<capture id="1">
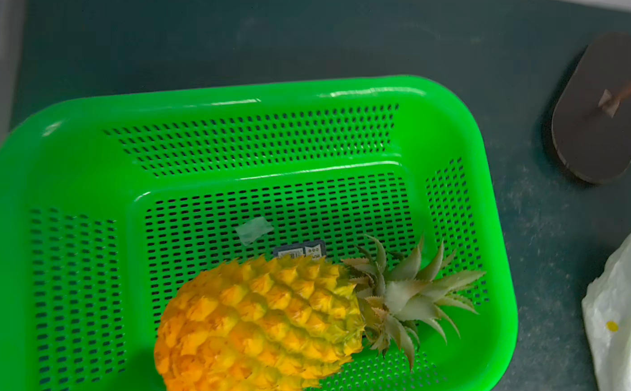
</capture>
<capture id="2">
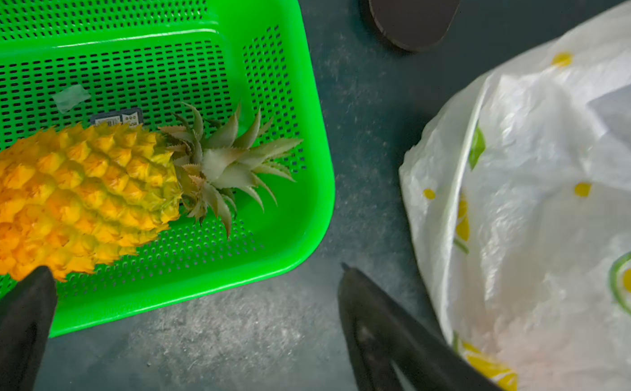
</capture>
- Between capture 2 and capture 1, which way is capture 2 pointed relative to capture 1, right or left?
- Right
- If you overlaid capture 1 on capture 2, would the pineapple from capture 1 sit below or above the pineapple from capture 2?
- Below
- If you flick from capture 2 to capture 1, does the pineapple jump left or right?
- Right
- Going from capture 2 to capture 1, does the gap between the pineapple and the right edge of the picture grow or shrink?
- Shrink
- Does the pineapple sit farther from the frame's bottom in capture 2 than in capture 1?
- Yes
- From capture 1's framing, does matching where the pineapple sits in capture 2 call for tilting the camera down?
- Yes
